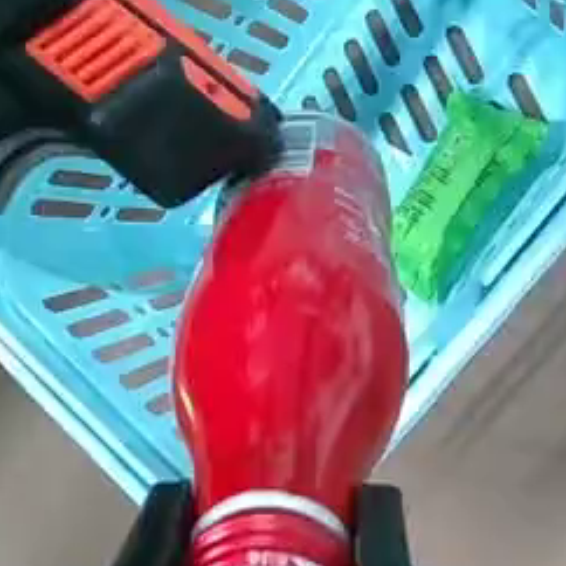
Prompt: If you crop this photo from the top edge downward, is the cola bottle located at (284, 323) the last of the two to be cut away, compared with the green snack?
Response: yes

Prompt: Scanning the photo from left to right, which object comes up first: the cola bottle located at (284, 323) or the green snack?
Response: the cola bottle

Prompt: Suppose scene points in front of the lens get negative z values. Which object's z is the minimum of the two, the cola bottle located at (284, 323) or the green snack?
Response: the green snack

Prompt: Is it true that the cola bottle located at (284, 323) is closer to the camera than the green snack?
Response: yes

Prompt: Seen from in front of a backlit sign showing this photo, does the cola bottle located at (284, 323) appear to the right or left of the green snack?
Response: left

Prompt: When handing tools across in bottom-to-top image order, which of the cola bottle located at (284, 323) or the green snack passes over first?
Response: the cola bottle

